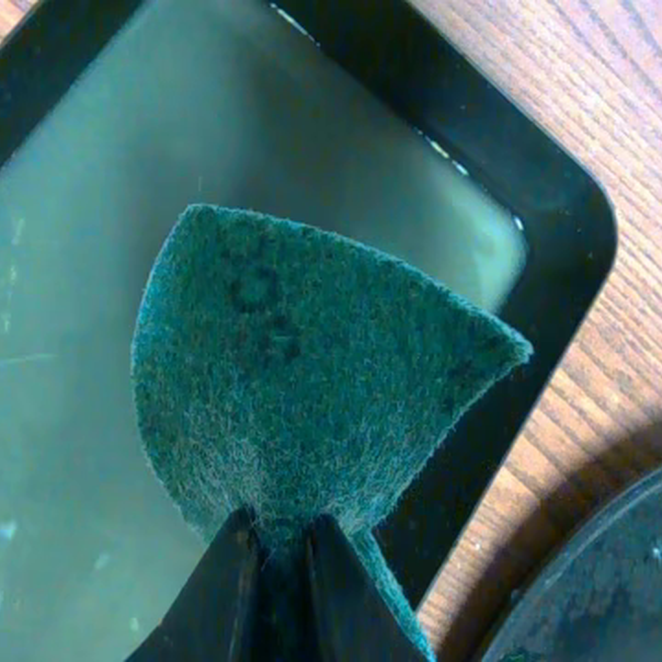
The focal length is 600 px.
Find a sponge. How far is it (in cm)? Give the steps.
Pixel: (304, 368)
Endpoints: (202, 536), (376, 250)
Apparent span = sqrt((376 - 202)^2 + (536 - 250)^2) = 335 px
Real span ≈ 5.6 cm
Distance from the camera = focal length * real span / apparent span = 600 * 5.6 / 335 = 10.0 cm
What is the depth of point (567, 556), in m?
0.229
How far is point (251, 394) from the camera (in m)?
0.094
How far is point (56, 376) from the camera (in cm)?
18.7
